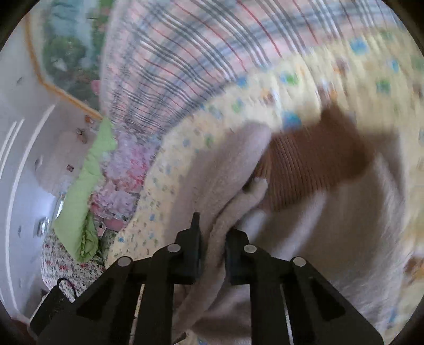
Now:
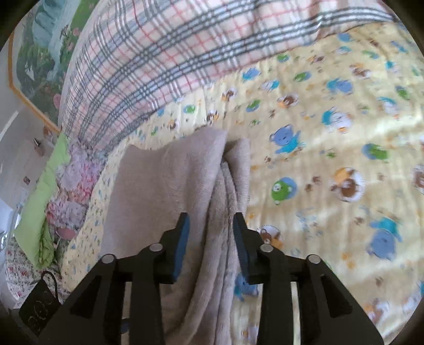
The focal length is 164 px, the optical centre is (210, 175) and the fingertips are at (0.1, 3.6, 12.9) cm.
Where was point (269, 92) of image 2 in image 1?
[393, 73]
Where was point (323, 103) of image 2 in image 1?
out of view
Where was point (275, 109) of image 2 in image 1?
[412, 98]
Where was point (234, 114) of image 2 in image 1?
[361, 92]
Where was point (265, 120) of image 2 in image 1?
[408, 110]
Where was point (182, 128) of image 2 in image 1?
[284, 103]
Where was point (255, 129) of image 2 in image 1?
[401, 119]
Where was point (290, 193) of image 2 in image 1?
out of view
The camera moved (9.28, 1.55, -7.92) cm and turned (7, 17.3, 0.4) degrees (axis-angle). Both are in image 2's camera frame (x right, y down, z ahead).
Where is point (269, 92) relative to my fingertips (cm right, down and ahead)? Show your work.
Same point in image 1: (393, 73)
Lens distortion: too large to triangulate
Depth by eye ~ 20.6 cm
Right of the camera ~ 8.6 cm
Down from the camera ~ -12.1 cm
From the fingertips = (right, down, depth) - fingertips = (8.6, -12.1, 20.6) - (0.1, 3.6, 12.9) = (8.5, -15.7, 7.7) cm
Between the fingers? no
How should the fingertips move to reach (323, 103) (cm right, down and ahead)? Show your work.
Same point in image 1: out of view, so can't triangulate
Depth by eye ~ 13.9 cm
Right of the camera ~ 12.8 cm
Down from the camera ~ -8.1 cm
From the fingertips = (right, down, depth) - fingertips = (12.8, -8.1, 13.9) - (0.1, 3.6, 12.9) = (12.7, -11.7, 1.0) cm
Between the fingers? no
